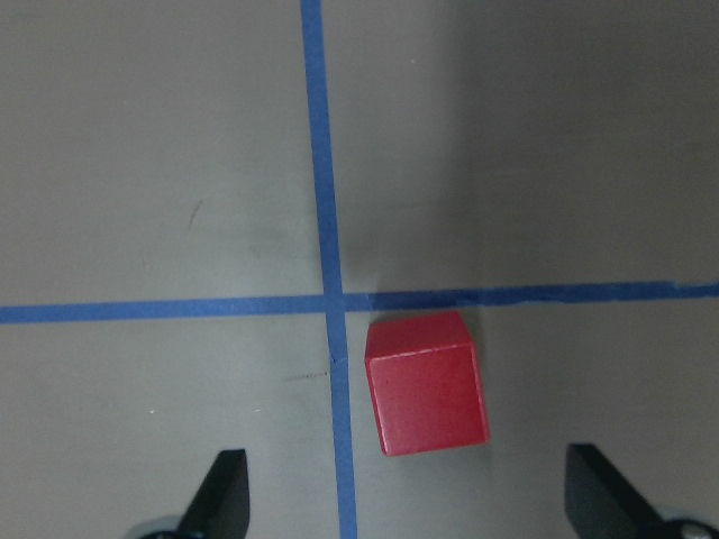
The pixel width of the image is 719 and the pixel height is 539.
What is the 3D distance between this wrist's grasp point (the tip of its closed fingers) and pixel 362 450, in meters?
0.130

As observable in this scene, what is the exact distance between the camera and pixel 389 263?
26.4cm

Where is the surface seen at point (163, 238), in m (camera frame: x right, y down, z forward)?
(-0.102, -0.017, 0.267)

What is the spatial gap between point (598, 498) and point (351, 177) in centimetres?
17.8

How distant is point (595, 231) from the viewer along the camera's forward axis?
0.255 metres

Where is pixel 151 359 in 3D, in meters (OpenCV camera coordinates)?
(-0.113, 0.047, 0.280)

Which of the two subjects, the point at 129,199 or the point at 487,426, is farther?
the point at 129,199

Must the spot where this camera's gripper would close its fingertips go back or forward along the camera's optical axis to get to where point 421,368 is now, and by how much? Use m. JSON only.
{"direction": "forward", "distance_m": 0.064}

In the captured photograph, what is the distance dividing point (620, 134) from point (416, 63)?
102mm

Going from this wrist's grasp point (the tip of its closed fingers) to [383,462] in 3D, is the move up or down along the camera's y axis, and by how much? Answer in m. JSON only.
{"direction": "down", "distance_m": 0.046}

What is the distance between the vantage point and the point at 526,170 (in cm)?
25.2

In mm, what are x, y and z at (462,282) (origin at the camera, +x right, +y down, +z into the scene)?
(51, 5, 264)

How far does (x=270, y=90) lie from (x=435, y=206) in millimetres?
98

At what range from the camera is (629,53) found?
0.788ft

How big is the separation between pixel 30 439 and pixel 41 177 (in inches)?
5.79

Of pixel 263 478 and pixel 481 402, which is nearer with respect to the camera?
pixel 481 402

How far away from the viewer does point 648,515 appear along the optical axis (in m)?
0.110

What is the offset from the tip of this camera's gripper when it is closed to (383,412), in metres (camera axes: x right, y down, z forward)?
(-0.003, 0.005, 0.069)

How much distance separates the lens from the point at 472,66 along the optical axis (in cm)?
24.5

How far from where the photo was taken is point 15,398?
0.288 metres

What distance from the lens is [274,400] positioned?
28.0 centimetres

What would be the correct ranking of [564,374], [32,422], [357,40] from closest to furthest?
[357,40], [564,374], [32,422]

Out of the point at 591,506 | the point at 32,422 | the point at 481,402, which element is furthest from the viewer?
the point at 32,422

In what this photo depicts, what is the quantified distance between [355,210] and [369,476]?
14.6 centimetres

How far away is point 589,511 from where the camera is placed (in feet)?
0.424

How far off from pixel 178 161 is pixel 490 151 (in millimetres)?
154
